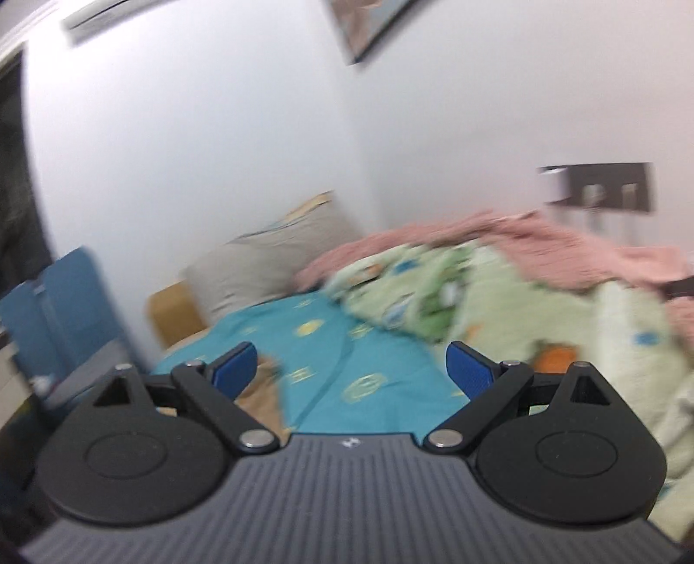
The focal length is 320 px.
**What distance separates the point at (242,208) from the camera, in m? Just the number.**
1.299

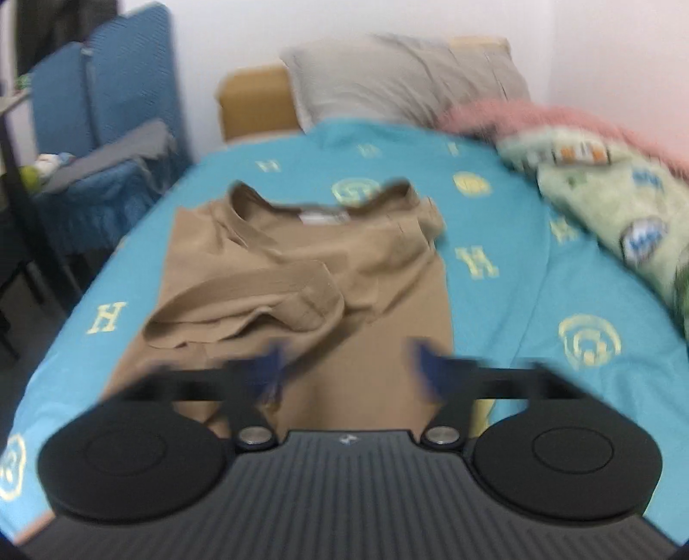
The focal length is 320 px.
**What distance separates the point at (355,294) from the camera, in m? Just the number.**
0.237

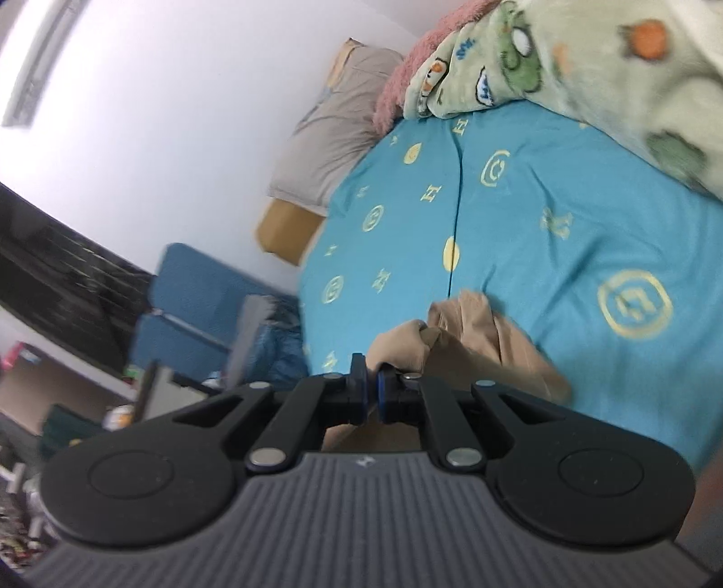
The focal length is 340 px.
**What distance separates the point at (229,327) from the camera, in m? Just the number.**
1.503

